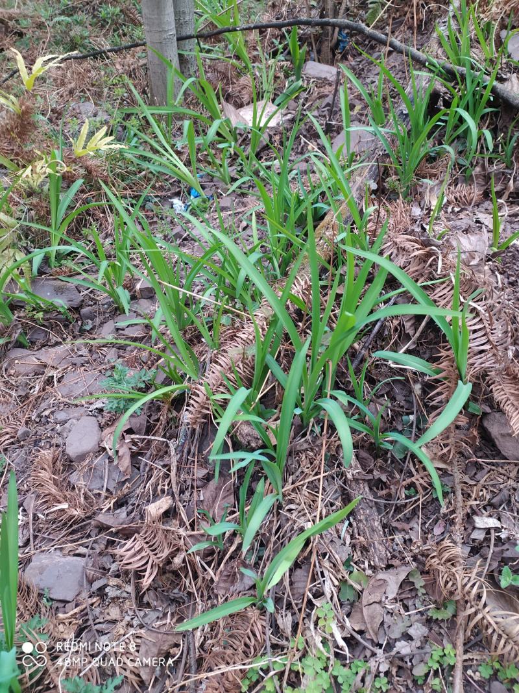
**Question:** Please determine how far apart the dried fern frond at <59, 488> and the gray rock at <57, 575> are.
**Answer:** 15.2 cm

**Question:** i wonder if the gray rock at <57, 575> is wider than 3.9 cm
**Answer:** yes

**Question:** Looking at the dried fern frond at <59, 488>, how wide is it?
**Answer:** 7.0 cm

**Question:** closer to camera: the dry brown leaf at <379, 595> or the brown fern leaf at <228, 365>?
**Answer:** the dry brown leaf

